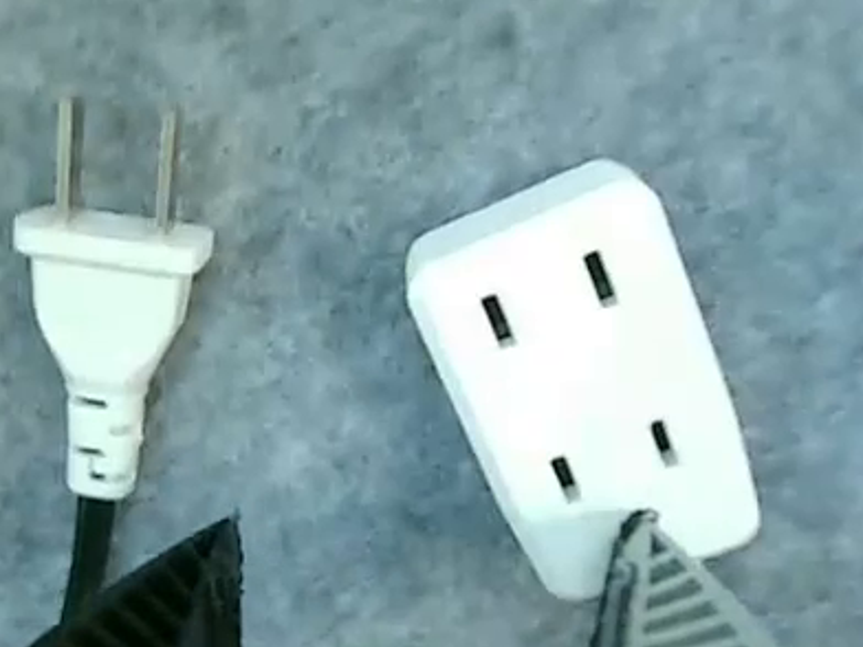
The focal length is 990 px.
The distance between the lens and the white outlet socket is 13 cm.
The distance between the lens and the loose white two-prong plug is 12 cm.
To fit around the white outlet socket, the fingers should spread 3 cm.
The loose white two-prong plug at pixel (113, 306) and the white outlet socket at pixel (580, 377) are 6 cm apart.
